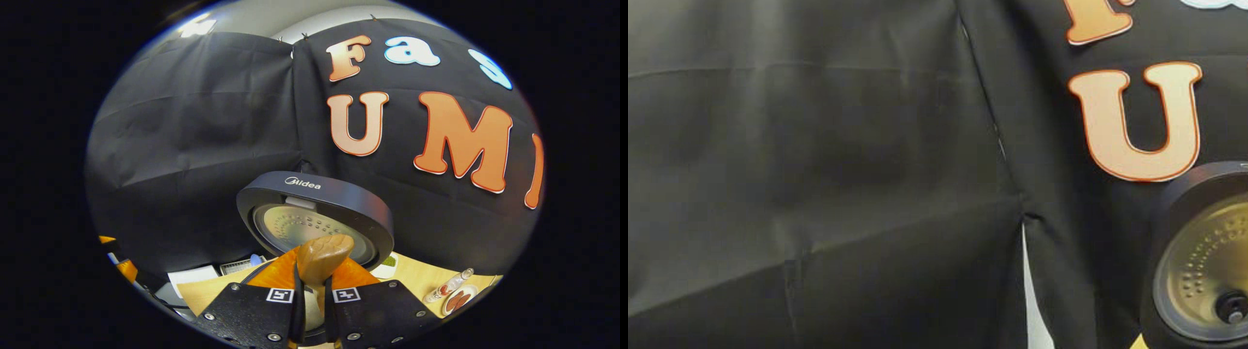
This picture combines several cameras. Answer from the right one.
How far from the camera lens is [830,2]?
768 millimetres

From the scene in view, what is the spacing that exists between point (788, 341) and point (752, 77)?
491mm

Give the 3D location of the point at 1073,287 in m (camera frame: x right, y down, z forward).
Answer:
(0.402, 0.365, 1.033)

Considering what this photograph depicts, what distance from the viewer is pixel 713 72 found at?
52.8cm

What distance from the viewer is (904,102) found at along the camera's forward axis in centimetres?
85.3

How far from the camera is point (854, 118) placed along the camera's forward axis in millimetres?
732

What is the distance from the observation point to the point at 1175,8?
0.71 m

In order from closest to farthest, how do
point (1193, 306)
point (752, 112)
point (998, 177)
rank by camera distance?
point (1193, 306)
point (752, 112)
point (998, 177)

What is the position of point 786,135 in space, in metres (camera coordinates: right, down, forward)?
(-0.249, -0.085, 0.605)

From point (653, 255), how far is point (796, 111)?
1.146 feet

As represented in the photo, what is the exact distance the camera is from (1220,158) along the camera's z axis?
657mm

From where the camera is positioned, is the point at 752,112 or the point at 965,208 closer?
the point at 752,112

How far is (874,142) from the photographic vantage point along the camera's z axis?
0.76m

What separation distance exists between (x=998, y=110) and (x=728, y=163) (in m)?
0.78

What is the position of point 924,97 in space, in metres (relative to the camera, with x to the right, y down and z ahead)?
(-0.034, -0.211, 0.913)

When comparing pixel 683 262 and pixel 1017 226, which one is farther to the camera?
pixel 1017 226

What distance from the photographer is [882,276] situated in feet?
2.27

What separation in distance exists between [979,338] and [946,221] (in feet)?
1.34

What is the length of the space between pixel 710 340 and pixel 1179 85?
3.364ft

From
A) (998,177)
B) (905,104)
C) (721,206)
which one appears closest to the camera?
(721,206)

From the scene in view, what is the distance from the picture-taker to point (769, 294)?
1.674 ft

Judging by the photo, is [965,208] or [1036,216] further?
[1036,216]

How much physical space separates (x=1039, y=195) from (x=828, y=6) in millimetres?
787
